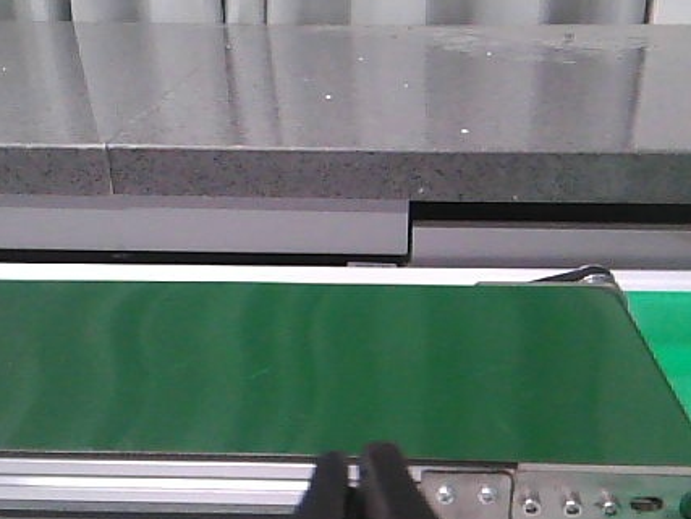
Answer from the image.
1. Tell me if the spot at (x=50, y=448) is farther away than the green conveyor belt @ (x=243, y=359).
Nope
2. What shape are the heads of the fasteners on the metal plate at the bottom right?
The heads of the fasteners look round.
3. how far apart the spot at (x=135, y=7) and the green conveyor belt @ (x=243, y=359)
94.7 centimeters
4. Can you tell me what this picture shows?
A flat green surface like a conveyor belt with a metal frame sits in front of a speckled grey stone counter, with the dark tip of a gripper at the bottom edge.
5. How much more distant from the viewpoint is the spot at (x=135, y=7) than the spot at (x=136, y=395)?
83.9 centimeters
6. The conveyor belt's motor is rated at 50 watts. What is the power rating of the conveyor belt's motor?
The conveyor belt's motor is rated at 50 watts.
